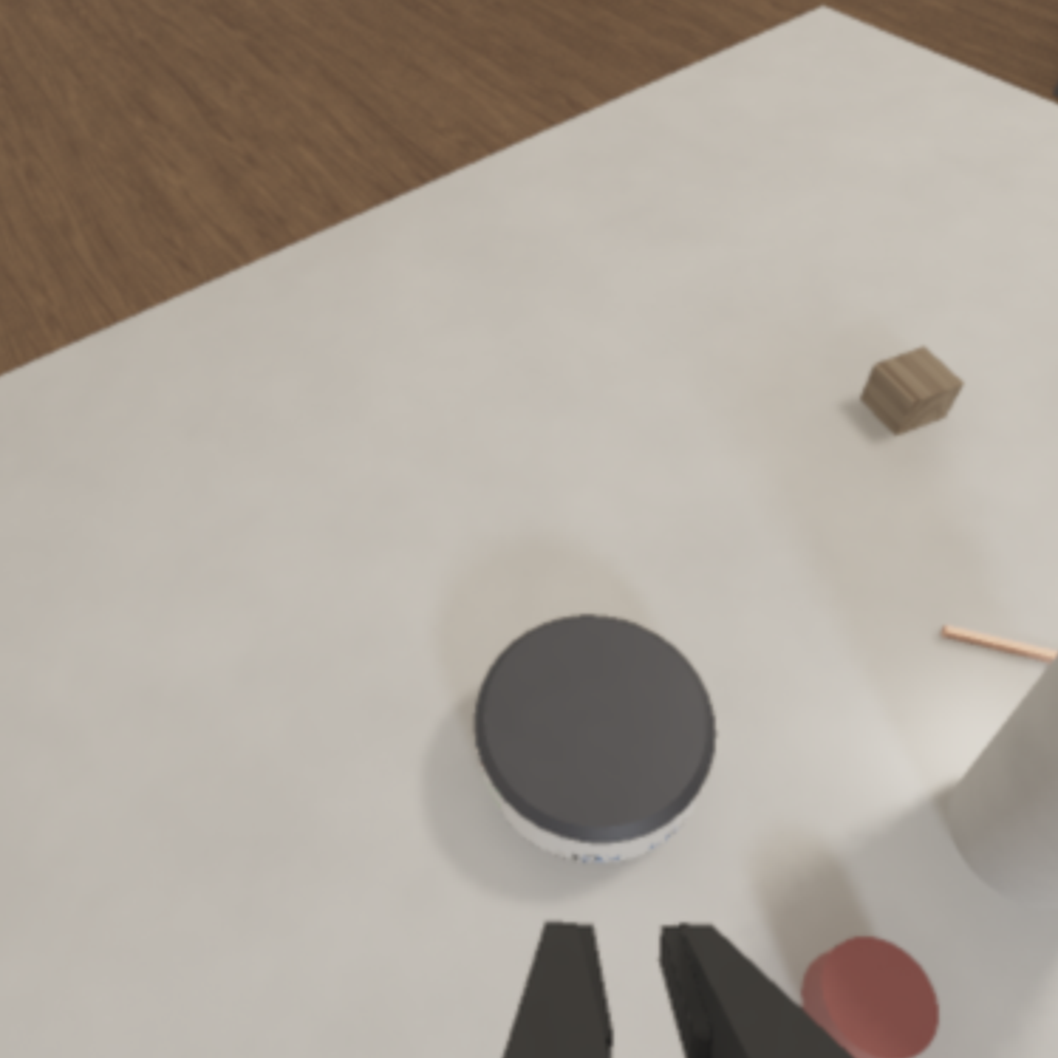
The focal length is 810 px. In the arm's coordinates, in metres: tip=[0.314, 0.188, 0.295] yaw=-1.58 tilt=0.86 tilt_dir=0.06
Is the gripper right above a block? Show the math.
Block: at (912, 391)
Spot straight below the gripper: (587, 1039)
Error right in the picture ≈ 0.164 m
Error up in the picture ≈ 0.252 m
Picture right, in the arm's axes = (cos(yaw), sin(yaw)) = (cos(-1.58), sin(-1.58)) = (-0.009, -1.000)
Picture up, in the arm's axes = (-sin(yaw), cos(yaw)) = (1.000, -0.009)
Move = error right × picture right + error up × picture up = 0.164 × (-0.009, -1.000) + 0.252 × (1.000, -0.009) = (0.251, -0.166) m
New position = tip + move = (0.314, 0.188) + (0.251, -0.166) = (0.565, 0.022) m
Distance to move = √(0.251² + (-0.166)²) = 0.301 m
Lined up (within 0.02 m)? 0.301 ≥ 0.02, so no
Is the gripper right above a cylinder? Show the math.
Cylinder: at (872, 1000)
Spot straight below the gripper: (587, 1039)
Error right in the picture ≈ 0.083 m
Error up in the picture ≈ 0.010 m
Picture right, in the arm's axes = (cos(yaw), sin(yaw)) = (cos(-1.58), sin(-1.58)) = (-0.009, -1.000)
Picture up, in the arm's axes = (-sin(yaw), cos(yaw)) = (1.000, -0.009)
Move = error right × picture right + error up × picture up = 0.083 × (-0.009, -1.000) + 0.010 × (1.000, -0.009) = (0.009, -0.083) m
New position = tip + move = (0.314, 0.188) + (0.009, -0.083) = (0.323, 0.105) m
Distance to move = √(0.009² + (-0.083)²) = 0.083 m
Lined up (within 0.02 m)? 0.083 ≥ 0.02, so no
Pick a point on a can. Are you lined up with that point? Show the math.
Can: at (595, 736)
Spot straight below the gripper: (587, 1039)
Error right in the picture ≈ 0.008 m
Error up in the picture ≈ 0.087 m
Picture right, in the arm's axes = (cos(yaw), sin(yaw)) = (cos(-1.58), sin(-1.58)) = (-0.009, -1.000)
Picture up, in the arm's axes = (-sin(yaw), cos(yaw)) = (1.000, -0.009)
Move = error right × picture right + error up × picture up = 0.008 × (-0.009, -1.000) + 0.087 × (1.000, -0.009) = (0.087, -0.009) m
New position = tip + move = (0.314, 0.188) + (0.087, -0.009) = (0.401, 0.179) m
Distance to move = √(0.087² + (-0.009)²) = 0.087 m
Lined up (within 0.02 m)? 0.087 ≥ 0.02, so no
